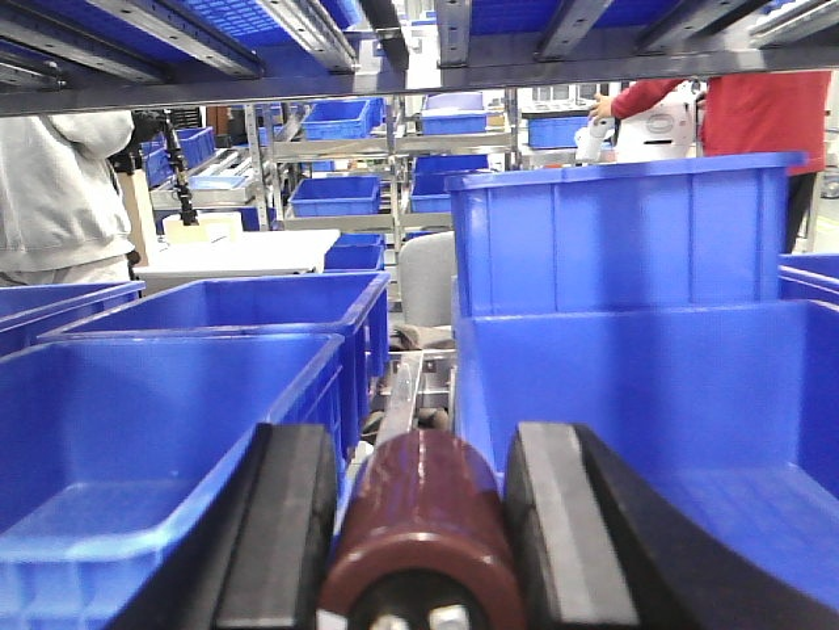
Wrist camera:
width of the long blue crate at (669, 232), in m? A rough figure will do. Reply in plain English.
From the image, the width of the long blue crate at (669, 232) is estimated at 0.14 metres.
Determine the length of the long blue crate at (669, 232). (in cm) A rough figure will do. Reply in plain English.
In real life, the long blue crate at (669, 232) is about 31 centimetres long.
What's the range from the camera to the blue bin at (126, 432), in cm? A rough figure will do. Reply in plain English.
The distance between the lens and the blue bin at (126, 432) is 69 centimetres.
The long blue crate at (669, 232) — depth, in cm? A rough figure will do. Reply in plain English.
The long blue crate at (669, 232) sits 62 centimetres from the camera.
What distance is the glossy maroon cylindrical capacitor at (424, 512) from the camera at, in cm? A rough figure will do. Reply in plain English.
The depth of the glossy maroon cylindrical capacitor at (424, 512) is 10 centimetres.
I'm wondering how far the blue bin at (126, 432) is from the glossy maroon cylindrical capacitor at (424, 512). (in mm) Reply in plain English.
The straight-line distance between the glossy maroon cylindrical capacitor at (424, 512) and the blue bin at (126, 432) is 672 millimetres.
